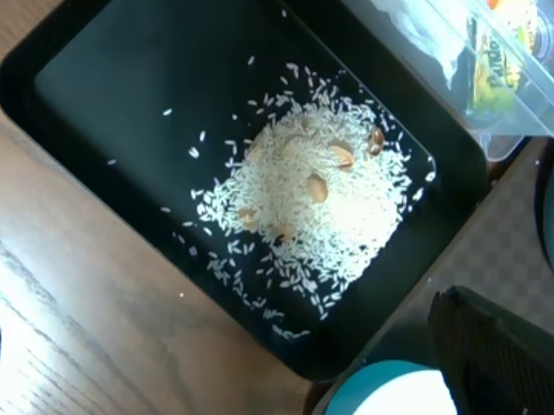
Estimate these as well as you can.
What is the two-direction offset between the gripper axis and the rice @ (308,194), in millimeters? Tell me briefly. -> Move 66 millimeters to the right and 111 millimeters down.
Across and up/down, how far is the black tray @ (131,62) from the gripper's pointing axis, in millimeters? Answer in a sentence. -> The gripper should go 51 millimeters to the left and 24 millimeters down.
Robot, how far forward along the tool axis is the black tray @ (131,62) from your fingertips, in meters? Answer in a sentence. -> In the pointing direction, the distance still to close between the jaws and the black tray @ (131,62) is 0.24 meters.
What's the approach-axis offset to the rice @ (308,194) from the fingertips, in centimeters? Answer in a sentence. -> Along the gripper's pointing direction, the rice @ (308,194) lies ahead of the fingertips by 22 centimeters.
